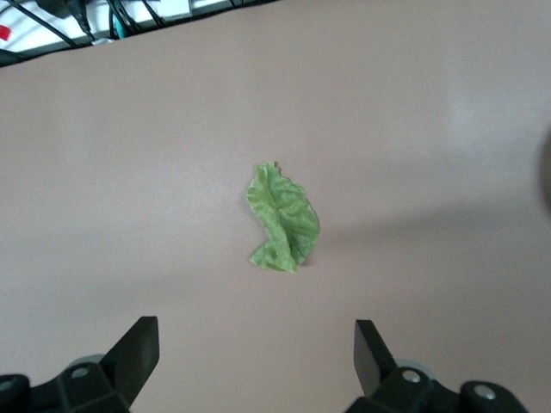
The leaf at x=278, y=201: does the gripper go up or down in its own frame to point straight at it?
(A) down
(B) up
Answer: (B) up
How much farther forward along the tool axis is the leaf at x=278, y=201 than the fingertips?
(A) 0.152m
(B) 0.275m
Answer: (B) 0.275m
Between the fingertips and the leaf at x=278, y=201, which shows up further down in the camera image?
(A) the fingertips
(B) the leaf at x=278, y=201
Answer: (A) the fingertips
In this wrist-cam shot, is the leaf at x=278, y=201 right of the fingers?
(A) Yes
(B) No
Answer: (A) Yes
